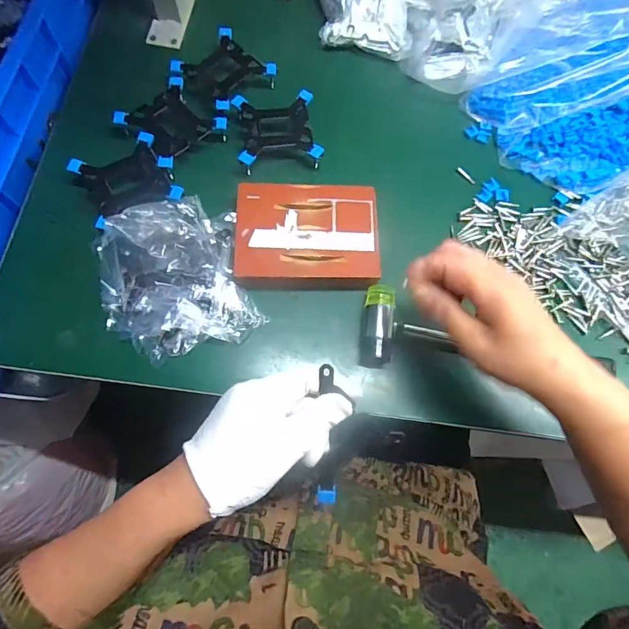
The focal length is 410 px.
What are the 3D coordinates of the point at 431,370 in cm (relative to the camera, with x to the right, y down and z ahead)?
(11.4, 5.4, 40.1)

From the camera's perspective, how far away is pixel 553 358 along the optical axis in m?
0.278

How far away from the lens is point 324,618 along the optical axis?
24.9 cm

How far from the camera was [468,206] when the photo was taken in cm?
45.4

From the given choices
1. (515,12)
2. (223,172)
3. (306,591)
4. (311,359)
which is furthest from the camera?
(515,12)

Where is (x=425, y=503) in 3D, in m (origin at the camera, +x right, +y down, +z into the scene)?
(0.127, 0.217, 0.473)

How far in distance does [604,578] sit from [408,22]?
0.701 m

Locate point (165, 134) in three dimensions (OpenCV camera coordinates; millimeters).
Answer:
(-156, -188, 433)

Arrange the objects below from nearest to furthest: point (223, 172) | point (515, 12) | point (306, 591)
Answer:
point (306, 591) → point (223, 172) → point (515, 12)

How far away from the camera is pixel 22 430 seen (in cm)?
74.1

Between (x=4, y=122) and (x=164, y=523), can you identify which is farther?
(x=4, y=122)

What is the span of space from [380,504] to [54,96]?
0.566 metres

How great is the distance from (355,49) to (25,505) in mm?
966

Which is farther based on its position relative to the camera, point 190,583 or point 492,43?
point 492,43

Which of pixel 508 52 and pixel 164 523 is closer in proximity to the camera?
pixel 164 523

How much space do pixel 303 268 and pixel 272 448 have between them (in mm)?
172

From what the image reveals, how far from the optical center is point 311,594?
0.264m

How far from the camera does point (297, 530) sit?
0.365 metres

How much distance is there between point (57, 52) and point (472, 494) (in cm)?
72.5

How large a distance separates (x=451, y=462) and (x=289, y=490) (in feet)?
1.564

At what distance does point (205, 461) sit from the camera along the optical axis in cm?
27.7

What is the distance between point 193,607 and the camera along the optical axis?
0.252 m

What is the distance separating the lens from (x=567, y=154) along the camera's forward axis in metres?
0.474
